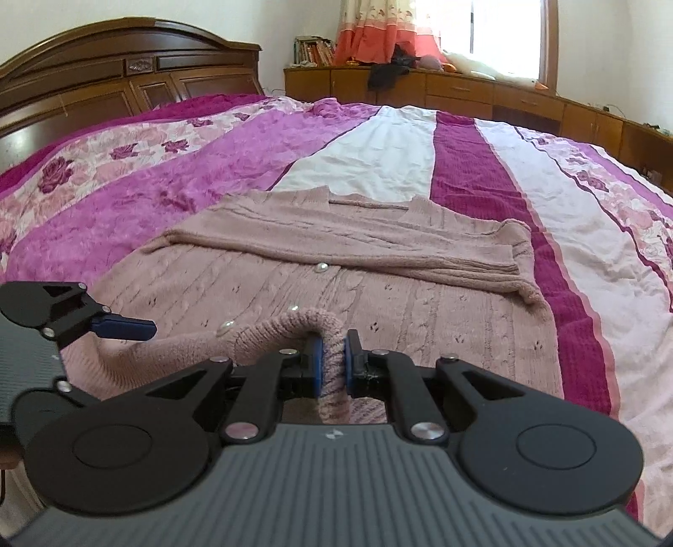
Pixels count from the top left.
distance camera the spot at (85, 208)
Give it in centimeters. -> Approx. 49.1 centimeters
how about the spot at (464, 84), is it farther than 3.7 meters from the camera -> No
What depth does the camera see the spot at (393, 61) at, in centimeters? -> Approx. 207.2 centimeters
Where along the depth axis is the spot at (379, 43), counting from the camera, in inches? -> Approx. 81.6 inches
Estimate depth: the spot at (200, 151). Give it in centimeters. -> Approx. 77.1 centimeters
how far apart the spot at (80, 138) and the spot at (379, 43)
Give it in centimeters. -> Approx. 229.5 centimeters
